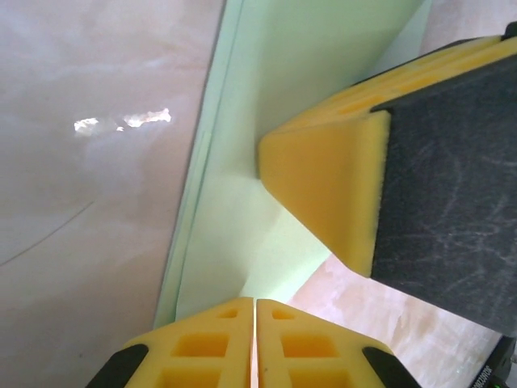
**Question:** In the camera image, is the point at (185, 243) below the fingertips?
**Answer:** no

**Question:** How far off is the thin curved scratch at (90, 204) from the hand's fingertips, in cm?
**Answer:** 5.5

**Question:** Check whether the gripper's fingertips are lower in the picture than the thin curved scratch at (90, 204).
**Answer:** yes

